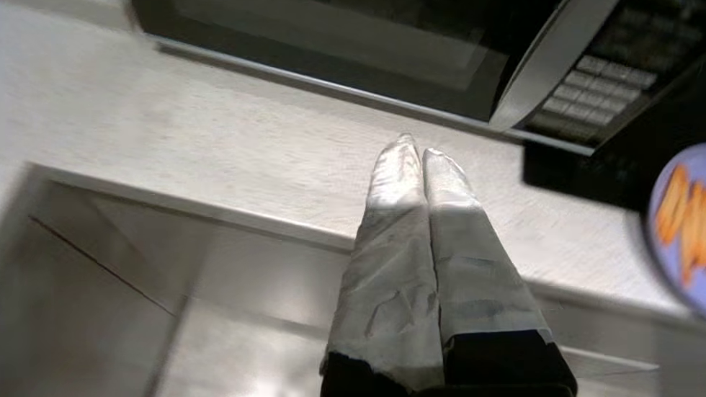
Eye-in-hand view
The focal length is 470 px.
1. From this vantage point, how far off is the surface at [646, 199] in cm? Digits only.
51.6
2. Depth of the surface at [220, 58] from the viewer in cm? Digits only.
46.9
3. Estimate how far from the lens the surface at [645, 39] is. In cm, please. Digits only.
33.4
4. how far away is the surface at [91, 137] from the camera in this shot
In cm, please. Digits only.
45.0
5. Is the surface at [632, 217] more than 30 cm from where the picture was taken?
Yes.
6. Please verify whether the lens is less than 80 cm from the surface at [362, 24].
Yes.
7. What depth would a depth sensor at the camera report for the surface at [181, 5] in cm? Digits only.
41.6
